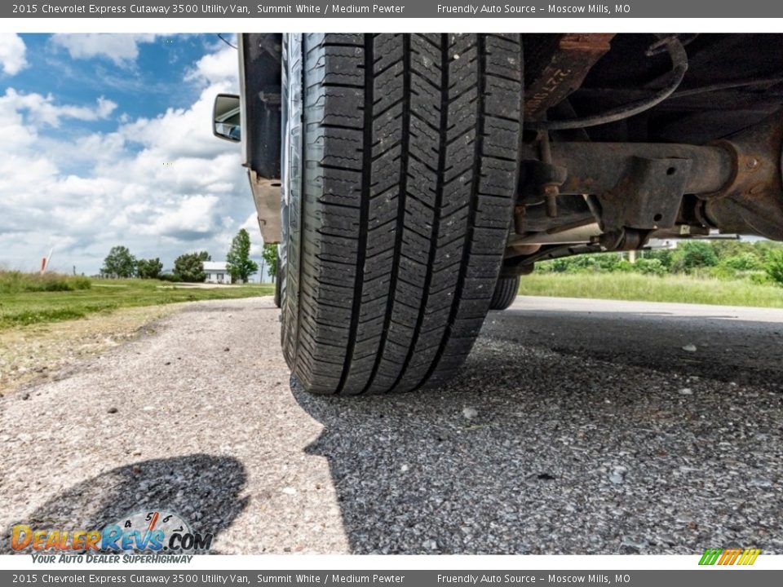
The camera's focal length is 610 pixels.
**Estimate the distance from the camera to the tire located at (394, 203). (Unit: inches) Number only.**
27.0

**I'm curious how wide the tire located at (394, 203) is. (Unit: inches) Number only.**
10.2

